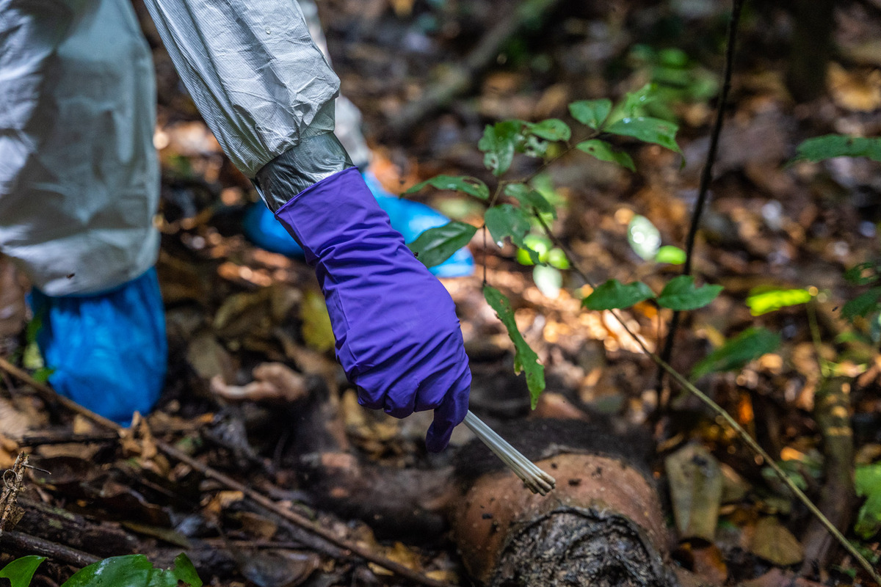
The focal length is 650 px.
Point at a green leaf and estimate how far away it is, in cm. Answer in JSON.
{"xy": [519, 344], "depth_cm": 45.3}
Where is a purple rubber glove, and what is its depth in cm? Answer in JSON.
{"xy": [382, 304], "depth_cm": 42.5}
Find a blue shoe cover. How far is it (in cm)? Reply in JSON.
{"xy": [390, 203], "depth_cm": 90.1}
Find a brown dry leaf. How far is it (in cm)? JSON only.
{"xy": [694, 491], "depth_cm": 57.5}
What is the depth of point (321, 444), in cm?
60.3
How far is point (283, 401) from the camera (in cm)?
62.3
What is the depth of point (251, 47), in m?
0.423
